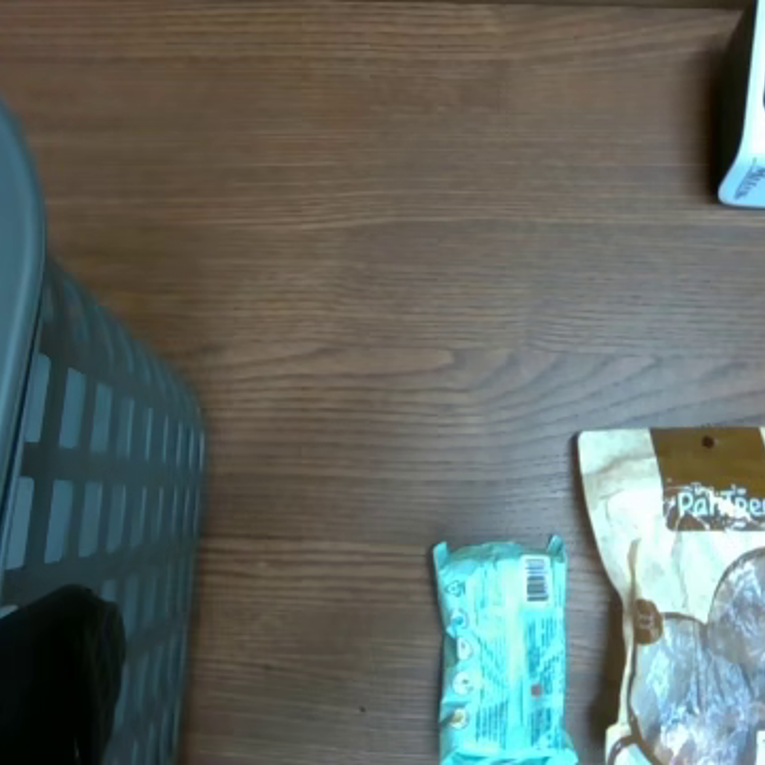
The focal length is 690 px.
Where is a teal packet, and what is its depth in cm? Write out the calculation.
Pixel: (502, 581)
Endpoints: (446, 654), (564, 650)
Apparent size = sqrt((564 - 446)^2 + (654 - 650)^2) = 118 px
Physical size: about 6.7 cm
Depth = focal length * physical size / apparent size = 690 * 6.7 / 118 = 39.2 cm
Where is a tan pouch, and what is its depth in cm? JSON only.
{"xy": [708, 498], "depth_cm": 39.1}
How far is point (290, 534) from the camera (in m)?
0.422
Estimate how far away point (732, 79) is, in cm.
44.1
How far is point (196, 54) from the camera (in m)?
0.481
